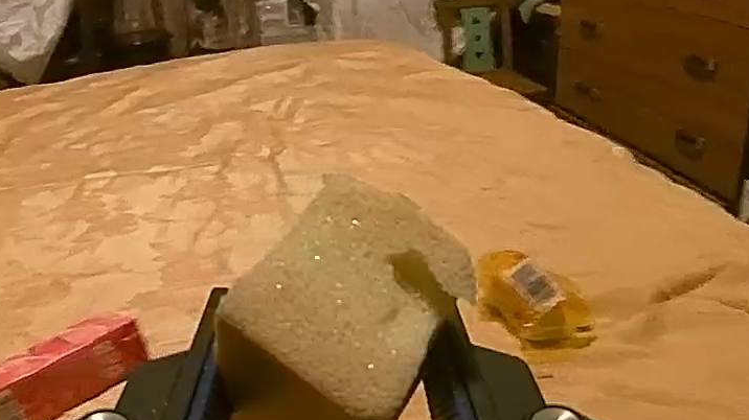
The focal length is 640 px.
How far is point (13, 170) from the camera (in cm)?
84.2
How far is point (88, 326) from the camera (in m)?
0.42
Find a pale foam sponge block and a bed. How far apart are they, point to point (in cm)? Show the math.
Pale foam sponge block: pixel (339, 320), depth ≈ 8.3 cm
Bed: pixel (119, 194), depth ≈ 74.0 cm
Gap in the image plane ≈ 25.9 cm
Depth gap = 74.0 - 8.3 = 65.7 cm
Total distance = √(gap in the image plane² + depth gap²) = √(25.9² + 65.7²) = 70.6 cm
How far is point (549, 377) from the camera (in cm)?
39.5
